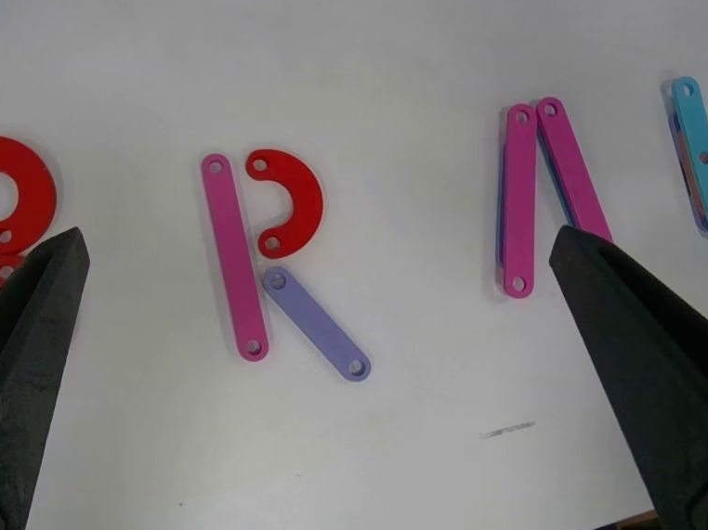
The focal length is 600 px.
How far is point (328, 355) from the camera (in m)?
0.364
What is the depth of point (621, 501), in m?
0.380
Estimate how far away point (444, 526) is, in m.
0.363
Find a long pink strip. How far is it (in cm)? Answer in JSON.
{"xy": [518, 166], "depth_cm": 39.3}
